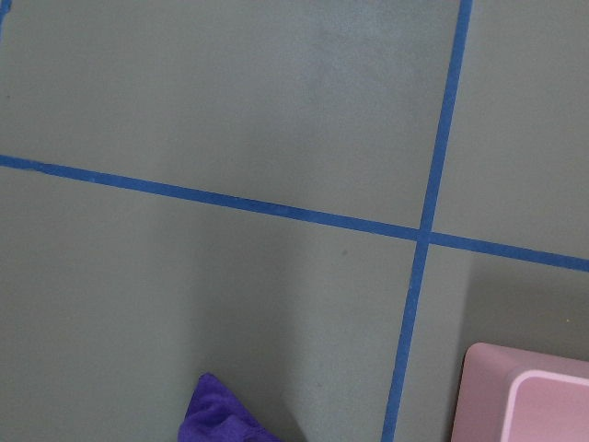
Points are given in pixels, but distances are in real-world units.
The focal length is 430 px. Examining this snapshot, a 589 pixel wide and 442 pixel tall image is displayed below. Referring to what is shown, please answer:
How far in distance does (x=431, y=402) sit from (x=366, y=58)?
0.295 m

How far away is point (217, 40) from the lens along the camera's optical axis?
371 mm

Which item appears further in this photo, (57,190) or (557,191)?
(57,190)

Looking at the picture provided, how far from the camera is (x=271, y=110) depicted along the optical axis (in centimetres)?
36.7

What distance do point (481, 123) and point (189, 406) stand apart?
0.337m

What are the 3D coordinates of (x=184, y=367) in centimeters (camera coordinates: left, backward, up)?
(9.6, -36.6, -12.7)

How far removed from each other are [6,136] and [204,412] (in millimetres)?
297

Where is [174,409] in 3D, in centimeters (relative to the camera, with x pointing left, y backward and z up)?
(10.4, -36.6, -16.3)

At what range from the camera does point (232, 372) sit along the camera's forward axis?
0.364 m

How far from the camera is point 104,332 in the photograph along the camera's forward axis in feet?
1.214

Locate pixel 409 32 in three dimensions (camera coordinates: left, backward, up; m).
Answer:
(-0.097, -0.362, 0.159)

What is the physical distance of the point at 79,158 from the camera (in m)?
0.375

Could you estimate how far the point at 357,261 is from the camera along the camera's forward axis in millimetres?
360

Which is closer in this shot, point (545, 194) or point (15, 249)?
point (545, 194)

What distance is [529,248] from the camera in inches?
13.89

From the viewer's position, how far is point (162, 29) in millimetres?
374

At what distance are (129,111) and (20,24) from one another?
131 mm

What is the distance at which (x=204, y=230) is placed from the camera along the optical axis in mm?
368

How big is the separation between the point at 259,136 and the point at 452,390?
268 millimetres

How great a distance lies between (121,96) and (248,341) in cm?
24.1

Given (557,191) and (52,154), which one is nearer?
(557,191)
